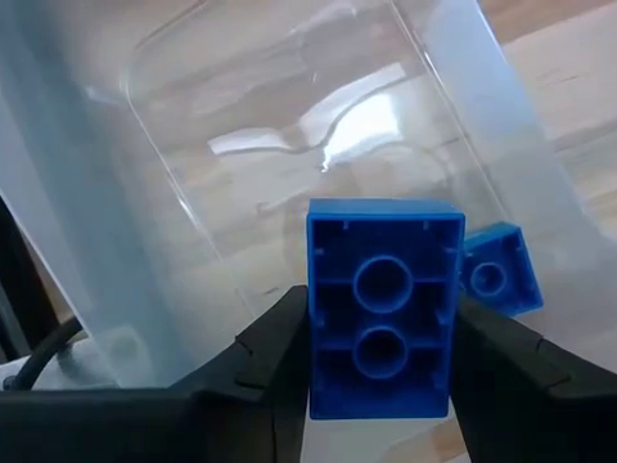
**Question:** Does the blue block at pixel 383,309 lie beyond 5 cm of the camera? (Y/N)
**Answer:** Y.

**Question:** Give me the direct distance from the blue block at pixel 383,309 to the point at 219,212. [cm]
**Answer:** 12.2 cm.

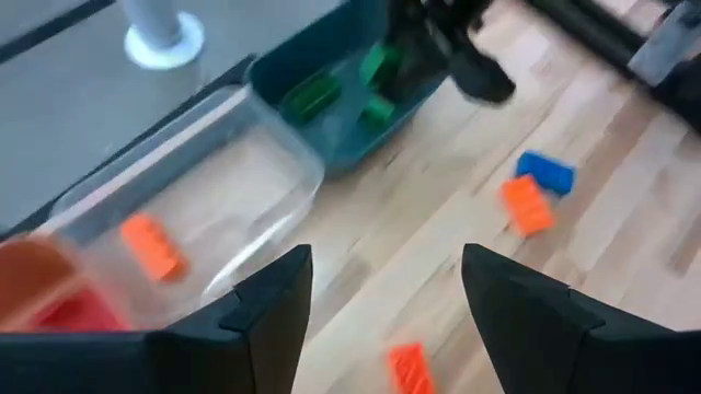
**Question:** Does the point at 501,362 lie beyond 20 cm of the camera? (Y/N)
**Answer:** N.

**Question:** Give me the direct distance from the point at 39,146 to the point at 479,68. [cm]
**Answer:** 159.5 cm.

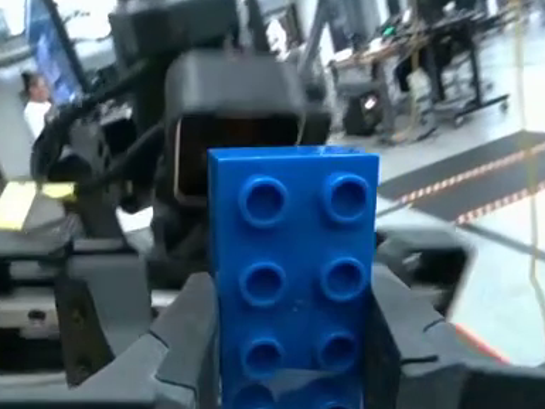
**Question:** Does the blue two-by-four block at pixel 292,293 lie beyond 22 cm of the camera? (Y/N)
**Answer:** N.

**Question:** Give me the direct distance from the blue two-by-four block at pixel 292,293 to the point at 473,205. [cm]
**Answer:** 321.8 cm.

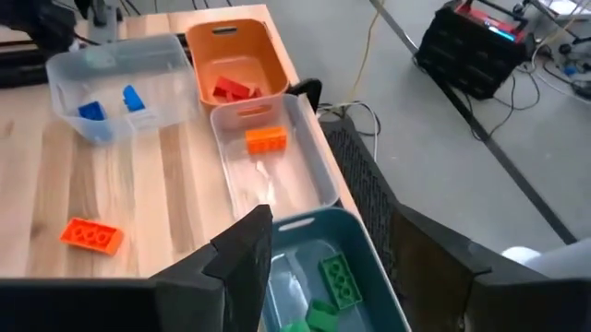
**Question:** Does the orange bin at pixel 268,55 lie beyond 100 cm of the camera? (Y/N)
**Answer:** N.

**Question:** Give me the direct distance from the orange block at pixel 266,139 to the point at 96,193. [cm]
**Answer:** 26.4 cm.

